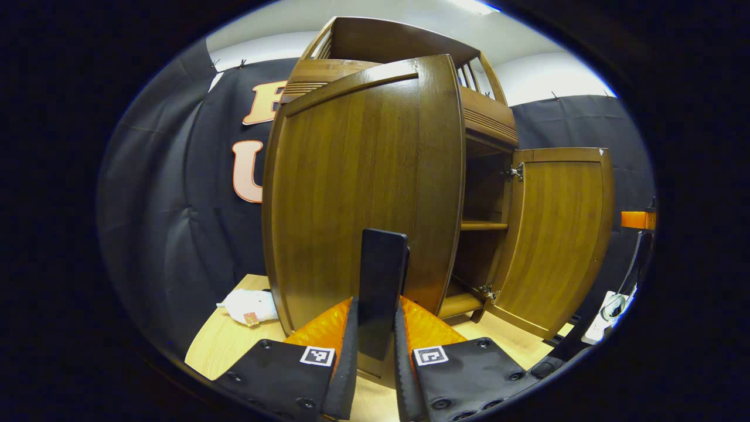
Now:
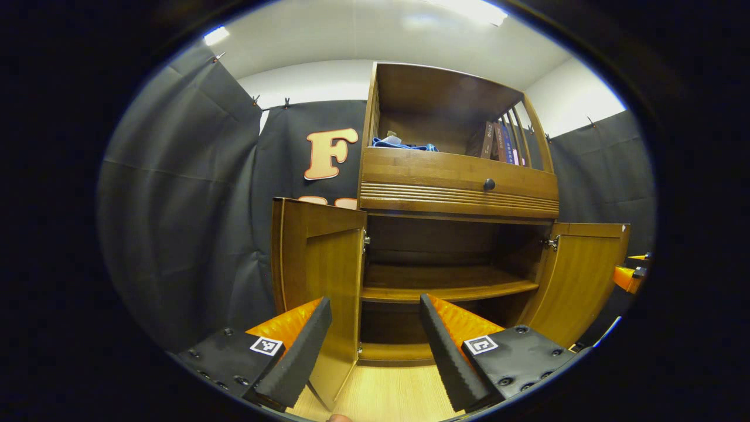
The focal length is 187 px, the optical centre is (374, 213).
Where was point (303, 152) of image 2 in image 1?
[246, 101]
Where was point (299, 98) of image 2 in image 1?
[255, 59]
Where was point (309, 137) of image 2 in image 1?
[255, 88]
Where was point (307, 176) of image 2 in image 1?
[245, 121]
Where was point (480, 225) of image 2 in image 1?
hidden
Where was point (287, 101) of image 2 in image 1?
[243, 62]
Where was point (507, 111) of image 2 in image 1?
[462, 66]
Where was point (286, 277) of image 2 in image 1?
moved
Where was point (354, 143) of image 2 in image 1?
hidden
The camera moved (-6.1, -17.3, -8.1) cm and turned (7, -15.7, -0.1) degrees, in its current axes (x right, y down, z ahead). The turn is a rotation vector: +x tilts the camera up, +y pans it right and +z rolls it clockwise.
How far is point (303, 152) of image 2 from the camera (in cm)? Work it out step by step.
Same point in image 1: (246, 101)
Lens distortion: too large to triangulate
Depth ~ 92.1 cm
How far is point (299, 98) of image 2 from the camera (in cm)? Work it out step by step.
Same point in image 1: (255, 59)
Lens distortion: too large to triangulate
Depth ~ 94.0 cm
